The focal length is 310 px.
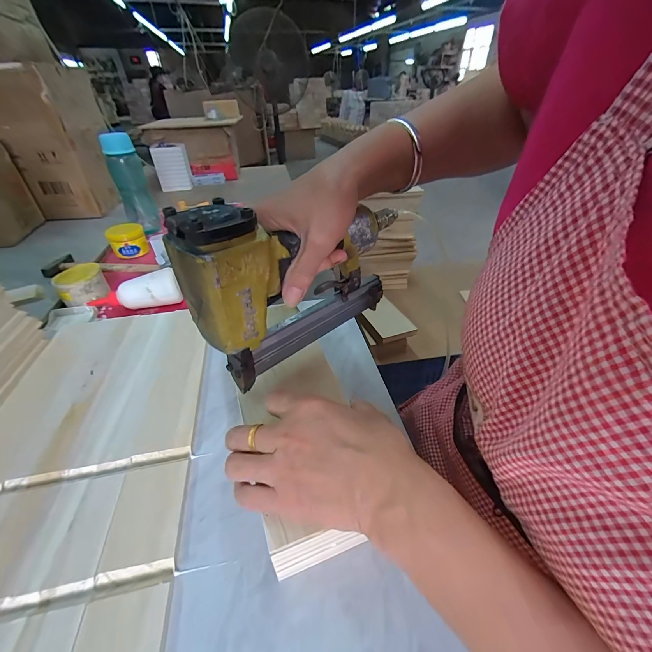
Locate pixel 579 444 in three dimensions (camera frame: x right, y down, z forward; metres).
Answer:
(0.099, 0.046, 0.122)

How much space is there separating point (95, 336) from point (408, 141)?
0.499 meters

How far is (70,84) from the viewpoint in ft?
2.899

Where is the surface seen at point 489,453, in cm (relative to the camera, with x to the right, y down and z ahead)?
(9.3, 7.3, 17.9)

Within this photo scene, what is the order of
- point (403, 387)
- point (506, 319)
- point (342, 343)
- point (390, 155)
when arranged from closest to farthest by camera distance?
point (506, 319), point (390, 155), point (342, 343), point (403, 387)

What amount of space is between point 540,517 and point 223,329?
0.212 metres

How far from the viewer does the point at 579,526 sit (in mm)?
133

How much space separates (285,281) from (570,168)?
0.194 meters

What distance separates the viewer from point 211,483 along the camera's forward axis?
11.91 inches

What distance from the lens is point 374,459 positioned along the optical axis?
0.653ft

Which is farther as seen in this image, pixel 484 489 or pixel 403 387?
pixel 403 387

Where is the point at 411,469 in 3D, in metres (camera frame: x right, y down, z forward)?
(0.052, 0.087, 0.191)

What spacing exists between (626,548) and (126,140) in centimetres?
106.1

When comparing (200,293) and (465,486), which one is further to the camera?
(465,486)

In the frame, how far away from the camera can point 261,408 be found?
0.307 m

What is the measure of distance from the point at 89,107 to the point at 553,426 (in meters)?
1.358

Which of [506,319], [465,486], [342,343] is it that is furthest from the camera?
[342,343]

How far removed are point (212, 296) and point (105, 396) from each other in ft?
0.924

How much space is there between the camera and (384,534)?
0.182m

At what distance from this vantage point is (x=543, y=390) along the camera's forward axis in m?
0.152

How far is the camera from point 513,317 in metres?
0.167

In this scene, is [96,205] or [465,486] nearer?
[465,486]

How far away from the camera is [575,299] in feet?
0.467
